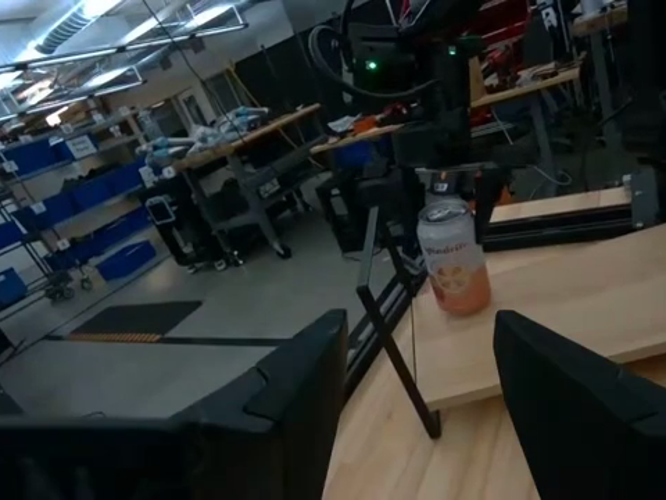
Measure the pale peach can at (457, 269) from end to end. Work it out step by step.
Real size ≈ 12.9 cm
Opposite edges: (439, 202), (469, 313)
Size in the image = √((469 − 439)² + (313 − 202)²) = 115 px
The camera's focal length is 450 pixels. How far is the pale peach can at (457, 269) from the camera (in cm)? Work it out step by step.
Distance = focal length × real size ÷ size in the image = 450 × 12.9 ÷ 115 = 50.5 cm
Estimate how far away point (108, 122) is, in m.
5.05
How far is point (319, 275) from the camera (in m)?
3.24
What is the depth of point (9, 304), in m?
4.51
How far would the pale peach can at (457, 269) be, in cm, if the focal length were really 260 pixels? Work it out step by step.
Distance = focal length × real size ÷ size in the image = 260 × 12.9 ÷ 115 = 29.2 cm
